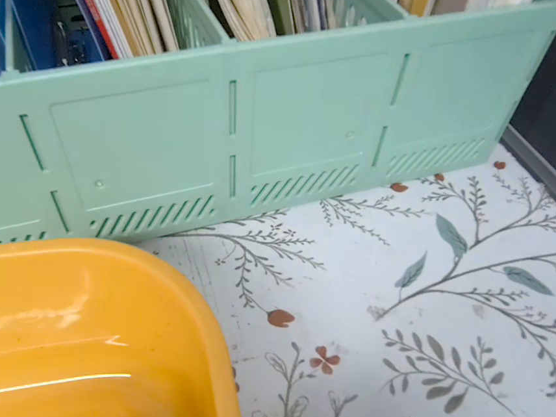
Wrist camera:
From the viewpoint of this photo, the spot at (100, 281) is 14.2cm away.
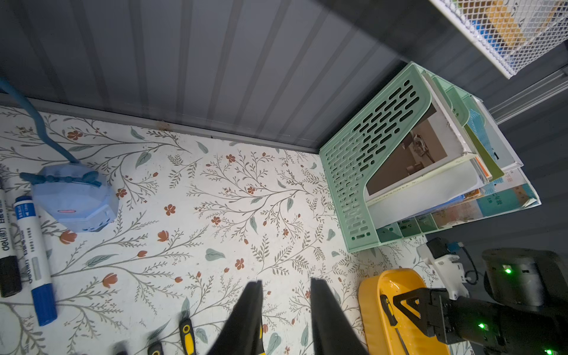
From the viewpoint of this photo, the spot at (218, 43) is 28.7cm away.
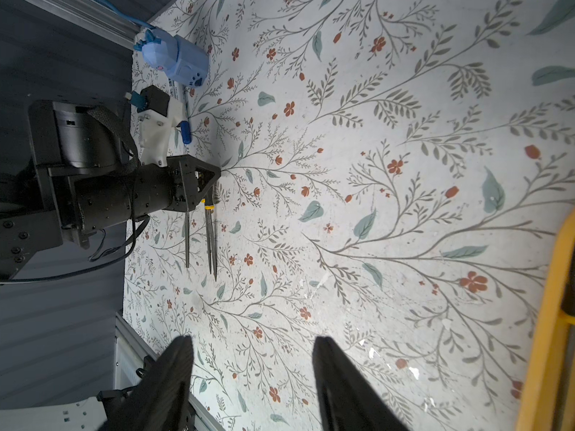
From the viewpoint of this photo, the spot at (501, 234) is 20.7cm away.
